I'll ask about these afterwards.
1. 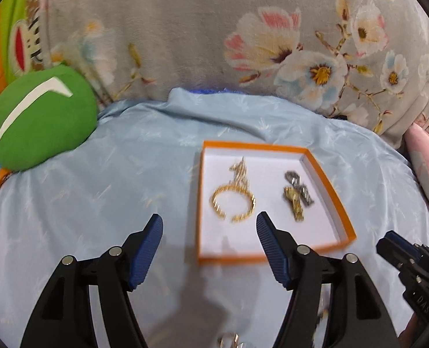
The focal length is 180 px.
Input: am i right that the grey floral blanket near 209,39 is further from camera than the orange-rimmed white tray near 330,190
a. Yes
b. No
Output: a. Yes
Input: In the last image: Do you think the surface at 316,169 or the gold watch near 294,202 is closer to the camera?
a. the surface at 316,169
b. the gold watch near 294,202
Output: b. the gold watch near 294,202
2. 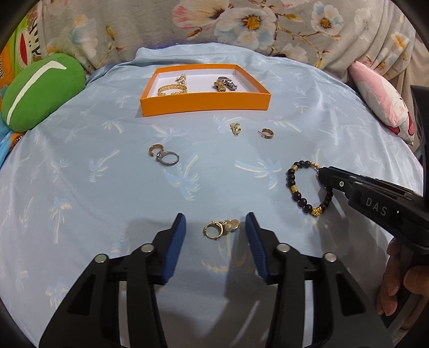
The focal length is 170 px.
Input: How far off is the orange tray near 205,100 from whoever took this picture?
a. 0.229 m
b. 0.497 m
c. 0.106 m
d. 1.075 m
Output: a. 0.229 m
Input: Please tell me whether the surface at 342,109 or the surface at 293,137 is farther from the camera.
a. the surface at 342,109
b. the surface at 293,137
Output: a. the surface at 342,109
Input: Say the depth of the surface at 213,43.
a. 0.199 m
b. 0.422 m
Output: b. 0.422 m
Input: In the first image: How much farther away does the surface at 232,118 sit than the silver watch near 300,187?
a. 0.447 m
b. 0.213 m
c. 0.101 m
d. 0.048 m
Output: c. 0.101 m
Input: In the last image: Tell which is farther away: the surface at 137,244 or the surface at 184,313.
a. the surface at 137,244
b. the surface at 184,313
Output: a. the surface at 137,244
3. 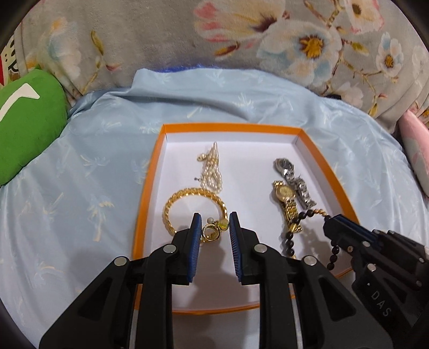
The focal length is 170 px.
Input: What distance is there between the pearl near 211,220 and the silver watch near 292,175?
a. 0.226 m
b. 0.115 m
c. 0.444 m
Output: b. 0.115 m
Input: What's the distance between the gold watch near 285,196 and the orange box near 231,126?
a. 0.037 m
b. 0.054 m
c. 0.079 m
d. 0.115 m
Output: d. 0.115 m
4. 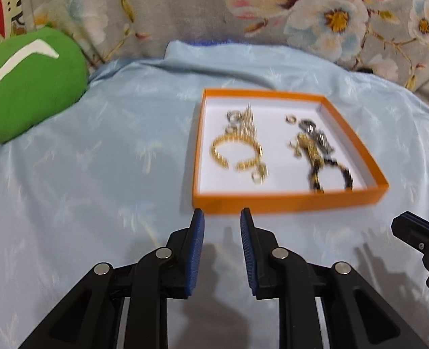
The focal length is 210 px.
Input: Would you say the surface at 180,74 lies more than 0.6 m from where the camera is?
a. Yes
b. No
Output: b. No
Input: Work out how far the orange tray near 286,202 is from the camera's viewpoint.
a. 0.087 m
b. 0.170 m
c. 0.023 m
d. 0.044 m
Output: b. 0.170 m
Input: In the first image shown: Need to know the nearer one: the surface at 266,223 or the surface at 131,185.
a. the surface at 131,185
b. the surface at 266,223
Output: b. the surface at 266,223
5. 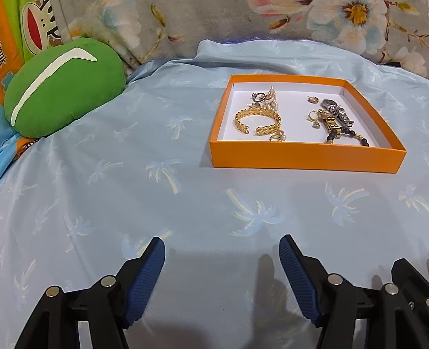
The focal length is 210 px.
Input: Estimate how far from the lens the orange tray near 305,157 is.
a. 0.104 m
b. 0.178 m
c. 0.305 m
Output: b. 0.178 m
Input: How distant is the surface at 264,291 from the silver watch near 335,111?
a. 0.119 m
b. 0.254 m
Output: b. 0.254 m
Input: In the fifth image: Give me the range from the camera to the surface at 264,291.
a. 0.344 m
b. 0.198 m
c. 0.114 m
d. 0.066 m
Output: c. 0.114 m
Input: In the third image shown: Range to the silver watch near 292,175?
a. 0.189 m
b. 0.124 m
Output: a. 0.189 m
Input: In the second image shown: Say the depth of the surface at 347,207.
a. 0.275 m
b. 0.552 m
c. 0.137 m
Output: c. 0.137 m
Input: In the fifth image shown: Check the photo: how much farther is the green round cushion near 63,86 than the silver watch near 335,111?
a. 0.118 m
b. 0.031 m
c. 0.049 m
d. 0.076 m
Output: a. 0.118 m
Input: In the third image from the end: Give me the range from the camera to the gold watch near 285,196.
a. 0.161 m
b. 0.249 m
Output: a. 0.161 m
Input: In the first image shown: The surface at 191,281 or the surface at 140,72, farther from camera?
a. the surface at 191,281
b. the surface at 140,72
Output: b. the surface at 140,72
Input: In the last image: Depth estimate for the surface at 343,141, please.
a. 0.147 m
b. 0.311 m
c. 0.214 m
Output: c. 0.214 m
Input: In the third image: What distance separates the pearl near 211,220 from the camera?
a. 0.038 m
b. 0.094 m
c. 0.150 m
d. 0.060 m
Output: c. 0.150 m
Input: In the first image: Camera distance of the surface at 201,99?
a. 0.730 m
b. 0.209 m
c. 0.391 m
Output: c. 0.391 m
